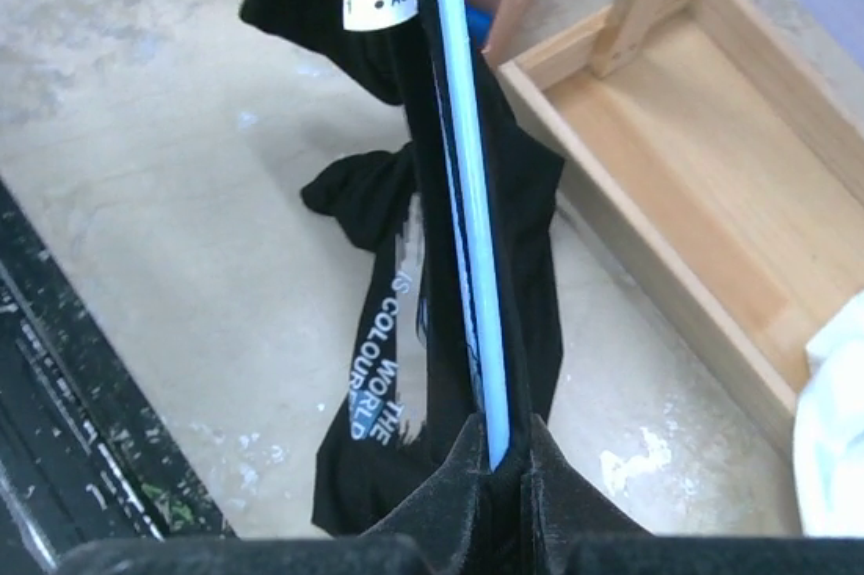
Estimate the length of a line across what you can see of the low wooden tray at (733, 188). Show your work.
Physical size: about 32.6 cm
Edges: (578, 26), (840, 306)
Size in pixels = sqrt((840 - 578)^2 + (306 - 26)^2) = 383 px
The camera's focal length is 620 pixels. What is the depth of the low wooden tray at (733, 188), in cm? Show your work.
Depth = focal length * physical size / size in pixels = 620 * 32.6 / 383 = 52.8 cm
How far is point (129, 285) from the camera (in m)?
0.465
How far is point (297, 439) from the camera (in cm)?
45.2
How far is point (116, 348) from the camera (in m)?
0.451
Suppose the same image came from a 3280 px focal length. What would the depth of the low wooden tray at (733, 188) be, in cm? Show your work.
Depth = focal length * physical size / size in pixels = 3280 * 32.6 / 383 = 279.2 cm
